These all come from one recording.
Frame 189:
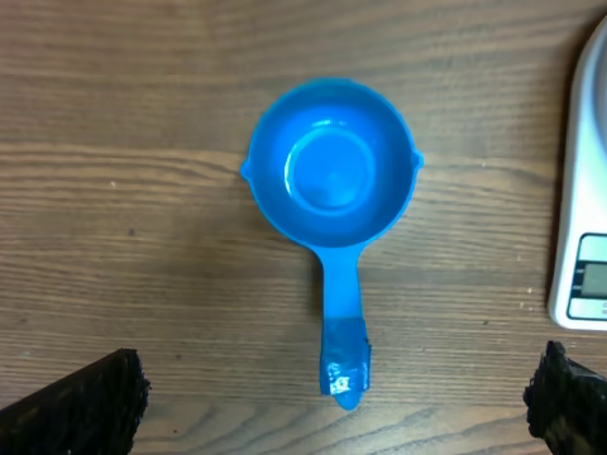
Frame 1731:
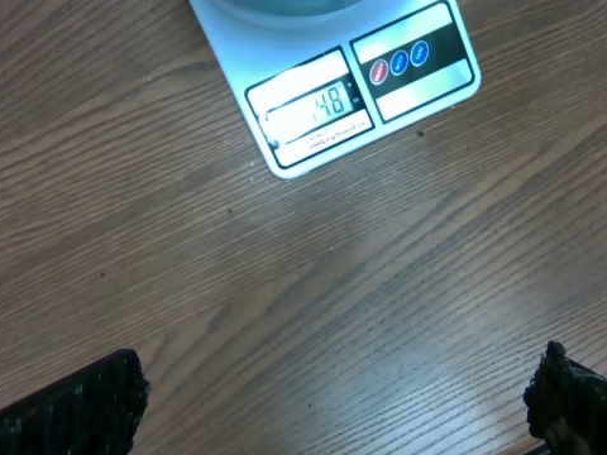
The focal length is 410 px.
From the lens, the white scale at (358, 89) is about 0.26 m away.
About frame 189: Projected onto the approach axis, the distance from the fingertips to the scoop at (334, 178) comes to 0.17 m.
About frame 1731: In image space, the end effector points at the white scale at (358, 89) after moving up.
